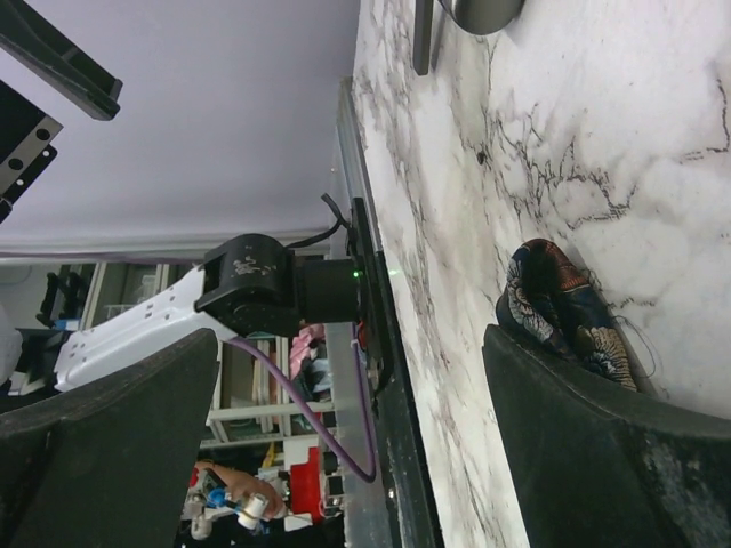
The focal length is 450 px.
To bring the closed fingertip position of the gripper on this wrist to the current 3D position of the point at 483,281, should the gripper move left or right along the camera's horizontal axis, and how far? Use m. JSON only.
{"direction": "right", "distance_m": 0.055}

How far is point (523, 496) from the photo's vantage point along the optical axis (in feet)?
0.362

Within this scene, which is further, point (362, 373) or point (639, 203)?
point (362, 373)

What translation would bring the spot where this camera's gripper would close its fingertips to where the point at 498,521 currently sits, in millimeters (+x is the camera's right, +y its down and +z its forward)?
(61, 84, 38)

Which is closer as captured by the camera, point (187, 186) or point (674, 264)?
point (674, 264)

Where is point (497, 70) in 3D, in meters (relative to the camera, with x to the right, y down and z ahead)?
(0.049, -0.078, 0.169)

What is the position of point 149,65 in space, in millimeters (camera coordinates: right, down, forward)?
(-260, -249, 525)

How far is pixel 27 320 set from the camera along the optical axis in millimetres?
2218

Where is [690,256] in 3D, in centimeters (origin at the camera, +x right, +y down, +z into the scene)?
(6.7, -0.4, 9.2)

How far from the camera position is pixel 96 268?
2.277m

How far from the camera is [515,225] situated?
0.162 metres

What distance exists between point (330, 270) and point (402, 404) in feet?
0.479

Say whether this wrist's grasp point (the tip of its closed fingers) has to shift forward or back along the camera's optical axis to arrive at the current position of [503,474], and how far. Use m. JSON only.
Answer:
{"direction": "forward", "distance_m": 0.032}

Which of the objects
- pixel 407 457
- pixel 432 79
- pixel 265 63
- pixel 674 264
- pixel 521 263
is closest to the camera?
pixel 674 264

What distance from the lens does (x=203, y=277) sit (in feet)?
1.352

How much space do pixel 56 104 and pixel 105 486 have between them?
617 mm

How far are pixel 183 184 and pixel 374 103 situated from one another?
40.0cm

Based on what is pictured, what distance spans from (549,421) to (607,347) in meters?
0.030

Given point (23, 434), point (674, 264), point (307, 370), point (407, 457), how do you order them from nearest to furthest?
point (23, 434)
point (674, 264)
point (407, 457)
point (307, 370)

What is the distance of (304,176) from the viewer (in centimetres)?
69.8

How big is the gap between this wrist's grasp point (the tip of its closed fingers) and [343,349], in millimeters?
552

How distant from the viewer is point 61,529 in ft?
0.234

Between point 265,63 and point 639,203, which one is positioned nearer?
point 639,203

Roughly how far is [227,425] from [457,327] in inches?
83.83

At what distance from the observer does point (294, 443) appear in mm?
2239

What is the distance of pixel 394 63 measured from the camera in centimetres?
31.9

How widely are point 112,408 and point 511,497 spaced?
0.500 feet
